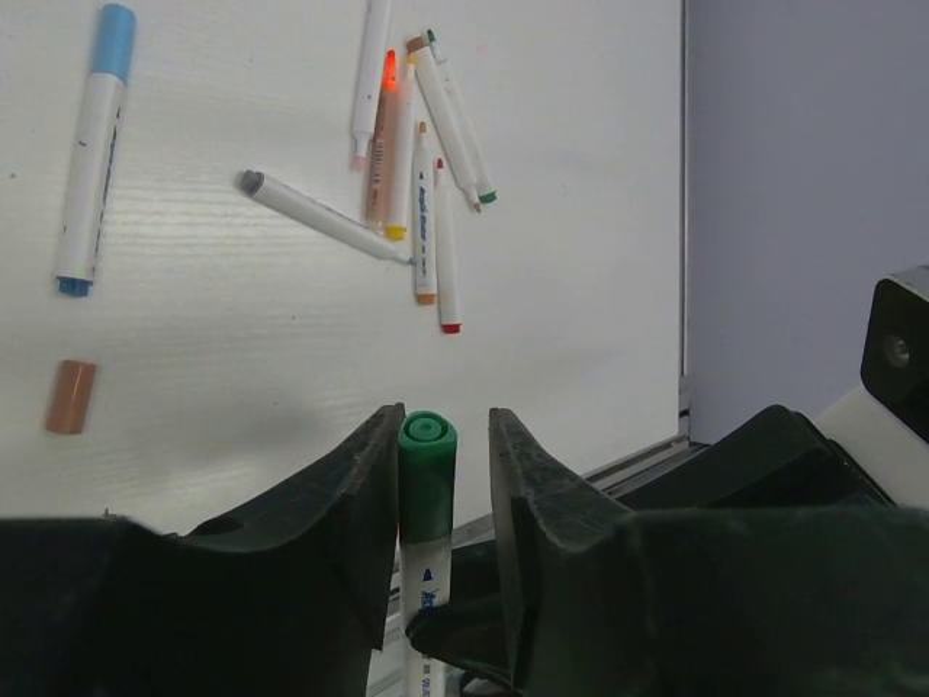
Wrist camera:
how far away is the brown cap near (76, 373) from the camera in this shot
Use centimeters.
23.5cm
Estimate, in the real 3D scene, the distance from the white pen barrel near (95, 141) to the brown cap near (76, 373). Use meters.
0.097m
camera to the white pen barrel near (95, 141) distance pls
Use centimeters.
23.3cm
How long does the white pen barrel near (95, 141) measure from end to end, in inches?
3.4in
